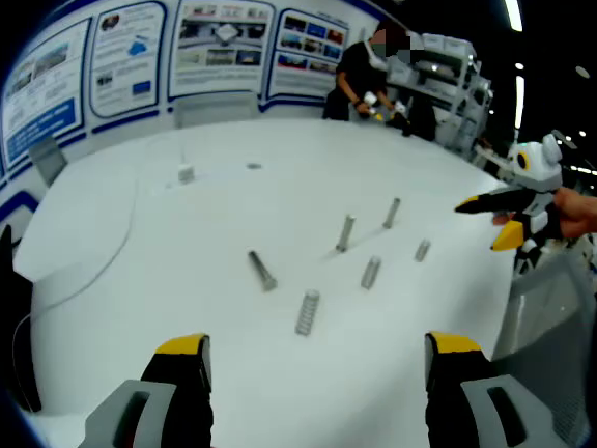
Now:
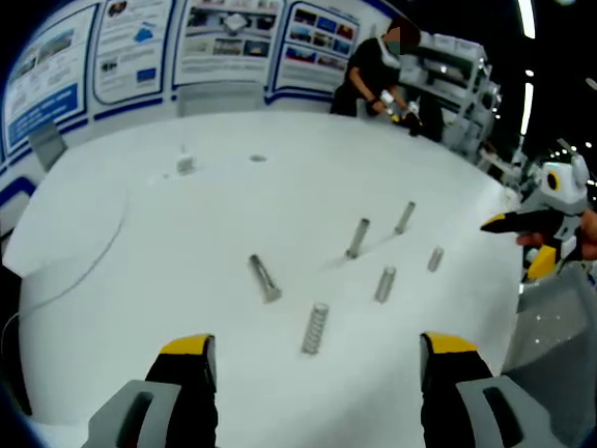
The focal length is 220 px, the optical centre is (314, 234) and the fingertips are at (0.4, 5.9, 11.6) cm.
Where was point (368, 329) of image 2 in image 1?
[356, 312]
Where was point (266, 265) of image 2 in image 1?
[263, 259]
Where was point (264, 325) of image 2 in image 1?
[261, 312]
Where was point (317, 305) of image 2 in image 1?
[309, 292]
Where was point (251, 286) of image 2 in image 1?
[249, 278]
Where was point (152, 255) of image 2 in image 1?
[159, 256]
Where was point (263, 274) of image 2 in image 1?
[261, 267]
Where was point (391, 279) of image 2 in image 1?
[376, 268]
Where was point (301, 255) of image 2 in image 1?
[294, 250]
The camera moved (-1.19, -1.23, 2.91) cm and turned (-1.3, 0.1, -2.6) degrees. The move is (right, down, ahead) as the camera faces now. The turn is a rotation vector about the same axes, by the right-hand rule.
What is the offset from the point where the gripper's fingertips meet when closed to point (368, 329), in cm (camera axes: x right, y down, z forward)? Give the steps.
Match in image 1: (356, 312)
Lens distortion: too large to triangulate
Depth by eye: about 20.8 cm
Right of the camera: about 5.6 cm
Down from the camera: about 9.8 cm
From the fingertips = (right, down, depth) - fingertips = (5.6, 9.8, 20.8) - (0.4, 5.9, 11.6) = (5.2, 3.9, 9.2) cm
Would closing now pinch that exact spot? no
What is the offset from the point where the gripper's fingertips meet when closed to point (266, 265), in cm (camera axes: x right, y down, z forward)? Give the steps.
Match in image 1: (263, 259)
Lens distortion: small
Corrected for the turn = (263, 259) rotated by (1.3, -0.1, 2.6) degrees = (262, 252)
Disparity in y = 252 - 265 = -13 px
Pixels from centre = 252 - 234 = 18 px
Depth = (focal length * move down - pixels from centre * move ahead) / disparity = (220 * (-1.23) - 18 * 2.91) / (-13) = (-270.6 - 52.38) / (-13) = -322.98 / (-13) = 24.8 cm
Right of the camera: about -5.6 cm
Down from the camera: about 3.6 cm
From the fingertips = (right, down, depth) - fingertips = (-5.6, 3.6, 24.8) - (0.4, 5.9, 11.6) = (-6.0, -2.3, 13.2) cm
Would closing now pinch that exact spot? no
